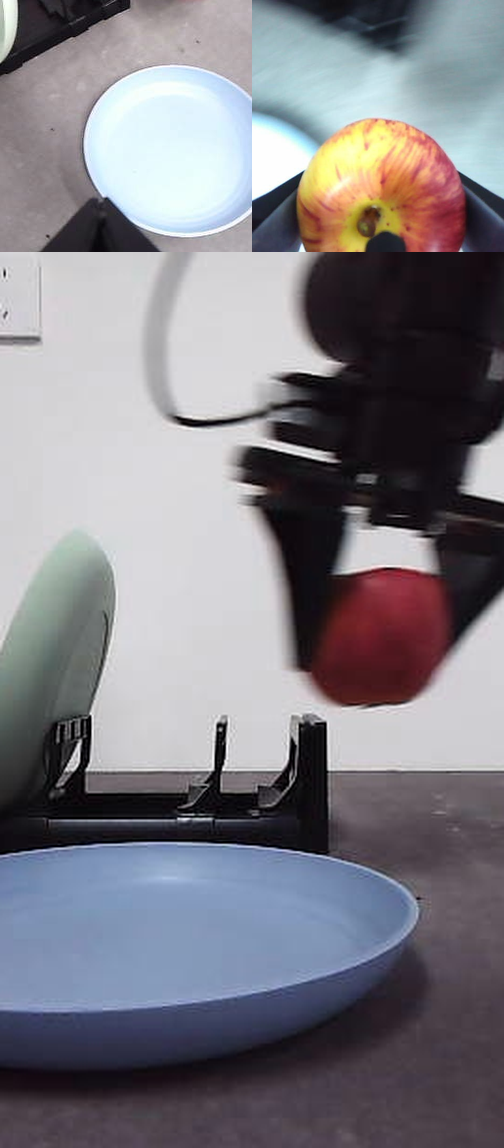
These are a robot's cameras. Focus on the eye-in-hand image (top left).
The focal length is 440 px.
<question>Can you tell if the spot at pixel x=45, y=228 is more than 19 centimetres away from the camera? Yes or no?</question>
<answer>yes</answer>
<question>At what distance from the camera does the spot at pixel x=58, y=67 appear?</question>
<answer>Looking through the camera, the spot at pixel x=58, y=67 is about 54.4 centimetres away.</answer>
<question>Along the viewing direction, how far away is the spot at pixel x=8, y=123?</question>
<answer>Seen from the camera, the spot at pixel x=8, y=123 lies at a depth of 50.6 centimetres.</answer>
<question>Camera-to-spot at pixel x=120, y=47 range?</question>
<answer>The distance between the lens and the spot at pixel x=120, y=47 is 55.9 centimetres.</answer>
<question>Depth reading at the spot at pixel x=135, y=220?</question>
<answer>Along the camera's viewing axis, the spot at pixel x=135, y=220 is 43.9 centimetres out.</answer>
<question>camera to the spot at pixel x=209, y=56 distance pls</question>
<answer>In camera coordinates, the spot at pixel x=209, y=56 has a depth of 55.4 centimetres.</answer>
